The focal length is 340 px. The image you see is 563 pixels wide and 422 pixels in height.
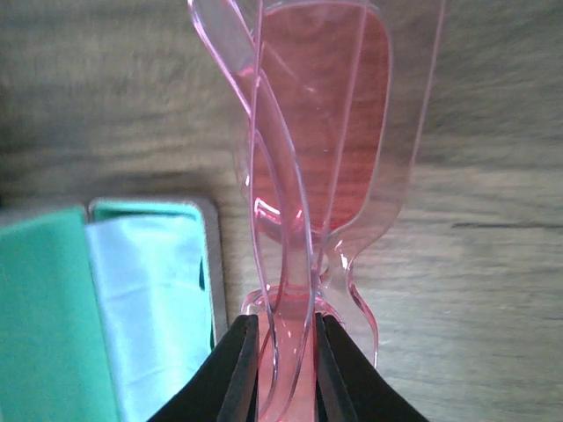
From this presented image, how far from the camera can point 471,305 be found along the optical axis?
149mm

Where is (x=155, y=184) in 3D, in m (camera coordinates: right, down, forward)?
(-0.065, -0.014, 0.180)

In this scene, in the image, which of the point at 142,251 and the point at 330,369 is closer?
the point at 330,369

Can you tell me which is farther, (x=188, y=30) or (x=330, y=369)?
(x=188, y=30)

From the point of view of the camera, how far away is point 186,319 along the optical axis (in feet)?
0.60

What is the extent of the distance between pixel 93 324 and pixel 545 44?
0.23 m

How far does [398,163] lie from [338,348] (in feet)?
0.31

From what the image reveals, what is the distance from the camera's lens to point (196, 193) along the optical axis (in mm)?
174

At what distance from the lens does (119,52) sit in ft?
0.55

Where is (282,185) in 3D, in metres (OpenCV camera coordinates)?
(0.001, -0.012, 0.158)

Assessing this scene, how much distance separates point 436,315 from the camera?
6.09 inches

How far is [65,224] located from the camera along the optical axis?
0.522ft

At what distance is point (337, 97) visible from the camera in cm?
14.5

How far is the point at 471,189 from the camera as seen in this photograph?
139 millimetres

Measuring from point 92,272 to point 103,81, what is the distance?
99 millimetres

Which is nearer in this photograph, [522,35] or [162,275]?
[522,35]

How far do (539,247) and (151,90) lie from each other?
7.33 inches

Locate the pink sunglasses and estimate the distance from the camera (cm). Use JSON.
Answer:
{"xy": [325, 132], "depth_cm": 14.9}
